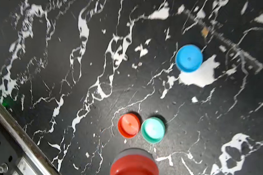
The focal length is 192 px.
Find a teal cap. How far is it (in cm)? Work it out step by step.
Position in the image: (152, 130)
Endpoints: (142, 135), (164, 124)
Size in the image = √((164 − 142)² + (135 − 124)²) = 25 px
Actual size ≈ 2.8 cm
Distance from the camera = focal length × actual size / size in the image = 192 × 2.8 / 25 = 21.5 cm
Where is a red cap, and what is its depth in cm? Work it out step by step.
Position in the image: (129, 125)
Endpoints: (117, 125), (141, 125)
Size in the image = 141 − 117 = 24 px
Actual size ≈ 2.9 cm
Distance from the camera = focal length × actual size / size in the image = 192 × 2.9 / 24 = 23.2 cm
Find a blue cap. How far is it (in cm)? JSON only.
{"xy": [189, 58], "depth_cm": 19.8}
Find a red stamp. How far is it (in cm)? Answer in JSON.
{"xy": [132, 174], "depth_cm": 8.7}
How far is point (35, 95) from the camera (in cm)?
27.6
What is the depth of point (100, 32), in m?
0.235
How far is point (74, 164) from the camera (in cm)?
26.0
